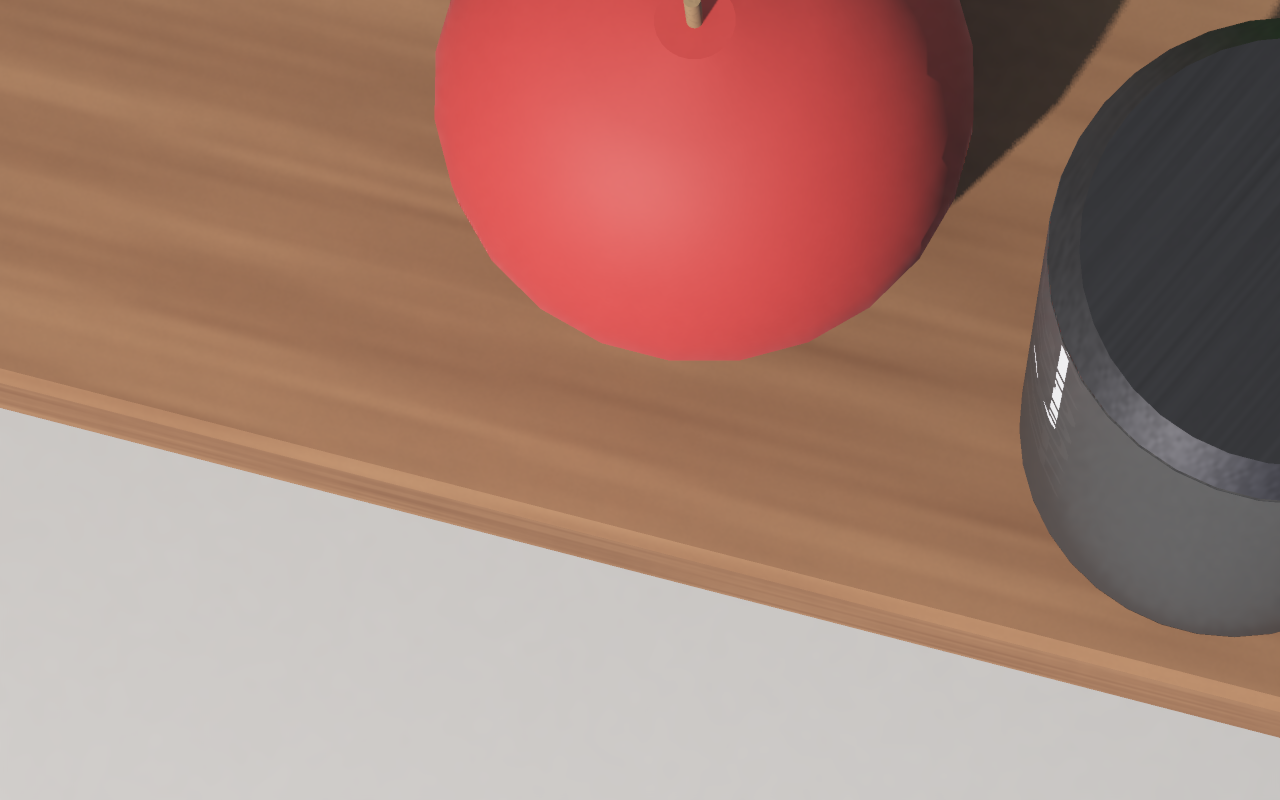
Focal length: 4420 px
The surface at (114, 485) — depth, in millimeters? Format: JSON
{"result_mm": 1528}

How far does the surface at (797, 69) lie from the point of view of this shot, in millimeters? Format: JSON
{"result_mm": 638}

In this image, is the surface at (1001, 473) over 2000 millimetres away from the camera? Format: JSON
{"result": false}

